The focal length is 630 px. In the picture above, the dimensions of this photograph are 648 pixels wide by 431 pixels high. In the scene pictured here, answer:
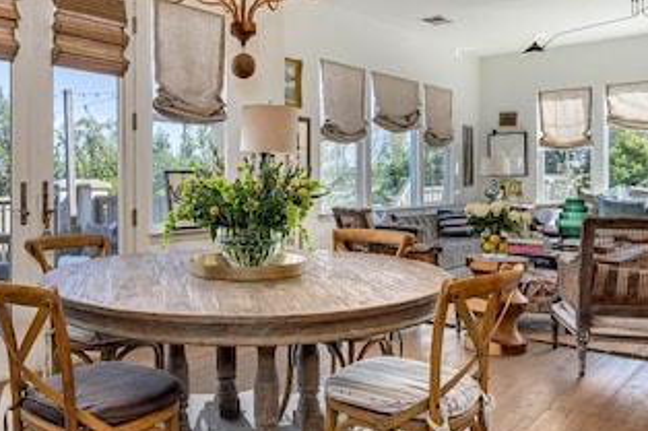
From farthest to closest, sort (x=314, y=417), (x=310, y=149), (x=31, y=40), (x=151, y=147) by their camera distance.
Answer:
(x=310, y=149), (x=151, y=147), (x=31, y=40), (x=314, y=417)

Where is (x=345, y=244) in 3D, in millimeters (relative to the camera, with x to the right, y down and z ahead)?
(96, 141, 3264)

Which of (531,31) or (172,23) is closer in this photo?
(172,23)

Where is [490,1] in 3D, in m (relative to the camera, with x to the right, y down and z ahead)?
(1.62, -2.15, 6.41)

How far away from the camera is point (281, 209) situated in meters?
2.13

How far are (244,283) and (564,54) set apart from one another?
7656mm

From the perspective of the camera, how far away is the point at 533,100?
880cm

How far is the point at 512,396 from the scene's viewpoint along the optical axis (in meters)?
3.42

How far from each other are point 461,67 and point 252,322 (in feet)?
25.3

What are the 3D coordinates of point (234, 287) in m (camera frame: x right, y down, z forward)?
(-0.30, 0.23, 2.02)

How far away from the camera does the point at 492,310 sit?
1.87 metres

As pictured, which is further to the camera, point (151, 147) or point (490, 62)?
point (490, 62)

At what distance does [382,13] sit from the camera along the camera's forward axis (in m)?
6.77

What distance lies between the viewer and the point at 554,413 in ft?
10.6

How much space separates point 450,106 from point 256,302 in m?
7.03

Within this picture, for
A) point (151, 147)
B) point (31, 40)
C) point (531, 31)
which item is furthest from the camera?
point (531, 31)

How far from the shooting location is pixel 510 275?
1.83 meters

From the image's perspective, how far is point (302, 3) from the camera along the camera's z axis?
5.87 metres

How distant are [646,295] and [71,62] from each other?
11.4 feet

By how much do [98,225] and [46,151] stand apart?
23.3 inches

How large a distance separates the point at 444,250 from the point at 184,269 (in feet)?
14.2

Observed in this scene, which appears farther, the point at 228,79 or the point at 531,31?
the point at 531,31

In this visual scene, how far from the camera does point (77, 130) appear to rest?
3550 millimetres
